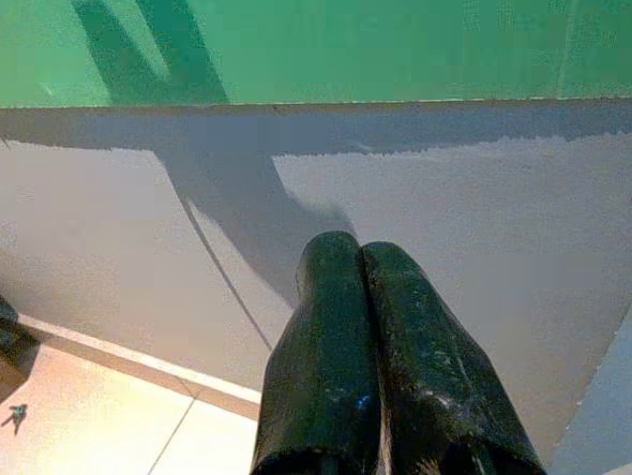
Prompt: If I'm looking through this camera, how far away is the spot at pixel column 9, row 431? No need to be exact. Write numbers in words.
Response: thirty-five inches

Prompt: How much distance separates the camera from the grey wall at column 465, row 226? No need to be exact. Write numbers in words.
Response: eleven inches

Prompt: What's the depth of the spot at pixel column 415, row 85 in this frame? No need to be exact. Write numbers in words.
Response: nine inches

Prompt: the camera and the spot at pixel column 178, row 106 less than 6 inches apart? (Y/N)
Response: N

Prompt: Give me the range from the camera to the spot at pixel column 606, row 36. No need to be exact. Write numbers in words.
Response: seven inches

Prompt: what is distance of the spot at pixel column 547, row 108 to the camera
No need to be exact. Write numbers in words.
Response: eight inches

